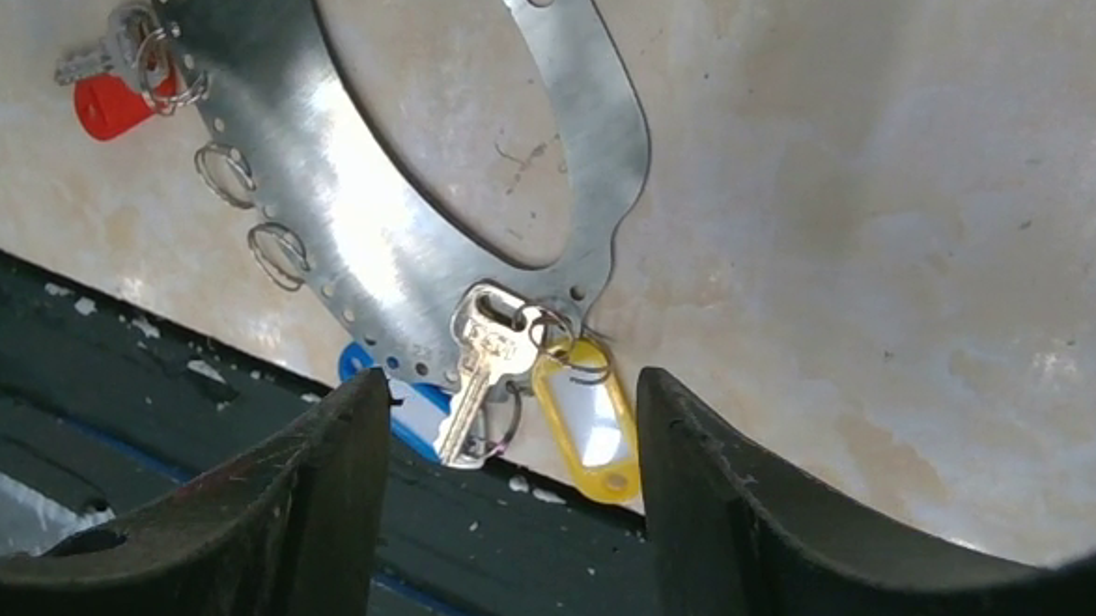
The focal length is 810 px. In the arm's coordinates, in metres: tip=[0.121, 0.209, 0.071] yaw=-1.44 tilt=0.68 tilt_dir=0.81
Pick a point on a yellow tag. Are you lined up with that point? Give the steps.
Yellow tag: at (585, 407)
Spot straight below the gripper: (627, 275)
Error right in the image ≈ -0.010 m
Error up in the image ≈ -0.040 m
Image right, in the arm's axes = (cos(yaw), sin(yaw)) = (cos(-1.44), sin(-1.44)) = (0.130, -0.991)
Image up, in the arm's axes = (-sin(yaw), cos(yaw)) = (0.991, 0.130)
Move = error right × image right + error up × image up = -0.010 × (0.130, -0.991) + (-0.040) × (0.991, 0.130) = (-0.041, 0.005) m
New position = tip + move = (0.121, 0.209) + (-0.041, 0.005) = (0.080, 0.214) m
Length of the move = √((-0.041)² + 0.005²) = 0.041 m
Lined up (within 0.02 m)? 0.041 ≥ 0.02, so no
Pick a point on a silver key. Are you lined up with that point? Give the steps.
Silver key: at (497, 351)
Spot straight below the gripper: (627, 275)
Error right in the image ≈ -0.035 m
Error up in the image ≈ -0.028 m
Image right, in the arm's axes = (cos(yaw), sin(yaw)) = (cos(-1.44), sin(-1.44)) = (0.130, -0.991)
Image up, in the arm's axes = (-sin(yaw), cos(yaw)) = (0.991, 0.130)
Move = error right × image right + error up × image up = -0.035 × (0.130, -0.991) + (-0.028) × (0.991, 0.130) = (-0.032, 0.031) m
New position = tip + move = (0.121, 0.209) + (-0.032, 0.031) = (0.089, 0.240) m
Length of the move = √((-0.032)² + 0.031²) = 0.045 m
Lined up (within 0.02 m)? 0.045 ≥ 0.02, so no
